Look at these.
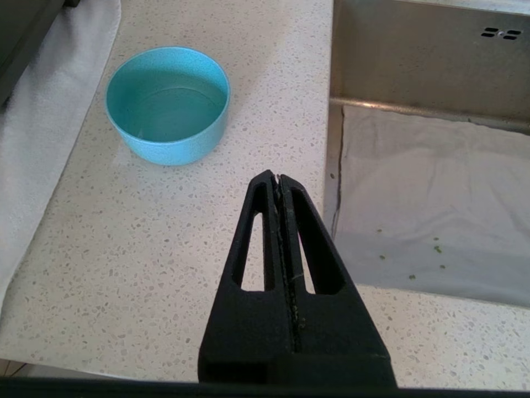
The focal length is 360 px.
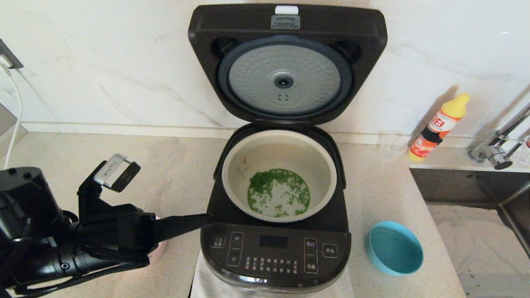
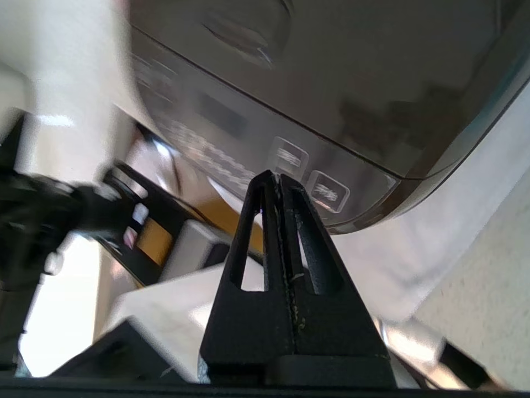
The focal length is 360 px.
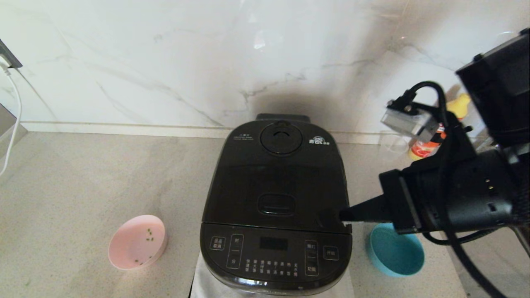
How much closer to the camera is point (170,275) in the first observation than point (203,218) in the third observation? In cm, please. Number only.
26.6
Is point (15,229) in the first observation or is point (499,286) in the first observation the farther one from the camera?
point (499,286) in the first observation
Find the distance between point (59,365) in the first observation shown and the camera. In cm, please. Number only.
26.3
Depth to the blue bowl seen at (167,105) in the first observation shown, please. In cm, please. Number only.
34.8
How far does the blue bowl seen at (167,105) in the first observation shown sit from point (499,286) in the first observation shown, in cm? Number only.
49.8
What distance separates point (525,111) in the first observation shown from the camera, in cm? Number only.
62.6
